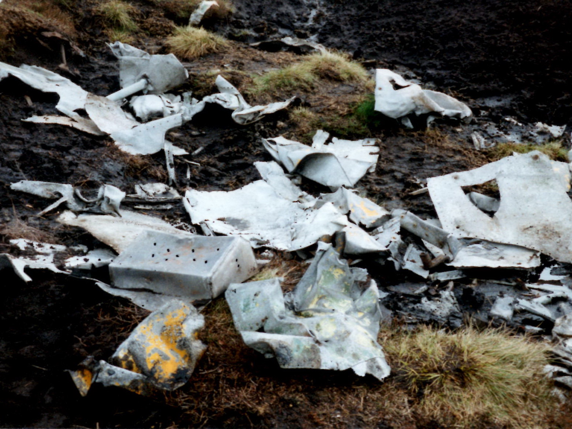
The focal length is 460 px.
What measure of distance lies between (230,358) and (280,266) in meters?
0.90

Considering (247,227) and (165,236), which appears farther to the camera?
(247,227)

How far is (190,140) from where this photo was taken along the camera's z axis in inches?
186

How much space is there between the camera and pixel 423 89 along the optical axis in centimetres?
531

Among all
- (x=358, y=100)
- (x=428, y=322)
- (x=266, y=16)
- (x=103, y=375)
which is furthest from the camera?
(x=266, y=16)

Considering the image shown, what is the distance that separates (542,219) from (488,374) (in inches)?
64.3

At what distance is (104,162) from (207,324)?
86.6 inches

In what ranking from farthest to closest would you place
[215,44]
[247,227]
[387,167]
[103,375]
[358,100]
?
[215,44], [358,100], [387,167], [247,227], [103,375]

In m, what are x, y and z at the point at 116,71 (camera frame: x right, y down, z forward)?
(-2.06, -1.74, 5.56)

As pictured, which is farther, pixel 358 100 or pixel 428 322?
pixel 358 100

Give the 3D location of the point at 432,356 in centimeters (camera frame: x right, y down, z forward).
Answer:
(77, 74, 238)

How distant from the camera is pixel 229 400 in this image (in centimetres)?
209

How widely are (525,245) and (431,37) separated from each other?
4552mm

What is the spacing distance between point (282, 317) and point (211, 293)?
17.5 inches

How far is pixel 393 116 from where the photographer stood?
4.82 meters

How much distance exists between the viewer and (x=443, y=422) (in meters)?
2.08

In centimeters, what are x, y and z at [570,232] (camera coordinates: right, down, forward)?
(206, 13, 328)

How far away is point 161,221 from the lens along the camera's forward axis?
11.3 feet

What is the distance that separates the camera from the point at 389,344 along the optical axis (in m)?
2.51

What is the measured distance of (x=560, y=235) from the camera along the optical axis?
3.29m

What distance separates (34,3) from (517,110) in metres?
6.07

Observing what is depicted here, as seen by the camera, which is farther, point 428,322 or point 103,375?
point 428,322

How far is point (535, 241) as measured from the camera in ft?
10.8
